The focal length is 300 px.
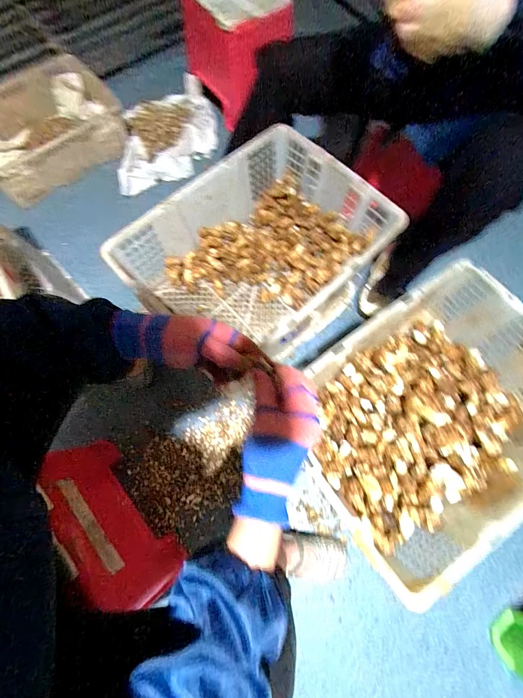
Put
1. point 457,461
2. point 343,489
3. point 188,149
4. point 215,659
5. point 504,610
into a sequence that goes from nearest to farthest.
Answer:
1. point 215,659
2. point 457,461
3. point 343,489
4. point 504,610
5. point 188,149

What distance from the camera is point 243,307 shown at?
0.696 meters

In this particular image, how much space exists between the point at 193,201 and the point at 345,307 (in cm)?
49.8

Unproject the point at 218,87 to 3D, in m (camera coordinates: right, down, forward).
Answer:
(-0.178, -1.080, 1.259)

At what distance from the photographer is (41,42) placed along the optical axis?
1.362 meters

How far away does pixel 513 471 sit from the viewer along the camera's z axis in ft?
1.721

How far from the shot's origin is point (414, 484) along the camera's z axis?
546mm

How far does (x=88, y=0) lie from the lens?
1.043m

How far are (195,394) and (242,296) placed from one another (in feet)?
1.000

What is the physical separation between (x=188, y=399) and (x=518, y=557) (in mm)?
879

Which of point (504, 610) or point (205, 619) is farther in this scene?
point (504, 610)

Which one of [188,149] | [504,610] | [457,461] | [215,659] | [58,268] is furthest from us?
[188,149]

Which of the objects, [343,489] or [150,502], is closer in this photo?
[343,489]

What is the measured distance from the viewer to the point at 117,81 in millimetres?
1307

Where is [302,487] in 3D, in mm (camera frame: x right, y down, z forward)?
(101, 340, 747)

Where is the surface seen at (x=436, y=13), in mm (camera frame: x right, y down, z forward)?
(247, -471, 429)

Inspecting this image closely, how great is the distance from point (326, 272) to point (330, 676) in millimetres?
859

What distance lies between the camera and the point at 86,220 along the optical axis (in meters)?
1.141

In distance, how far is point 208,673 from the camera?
212 mm

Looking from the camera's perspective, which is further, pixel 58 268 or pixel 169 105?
pixel 169 105

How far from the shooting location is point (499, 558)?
71.0cm

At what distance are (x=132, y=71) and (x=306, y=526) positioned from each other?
67.47 inches

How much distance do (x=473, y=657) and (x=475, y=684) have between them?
0.047 metres
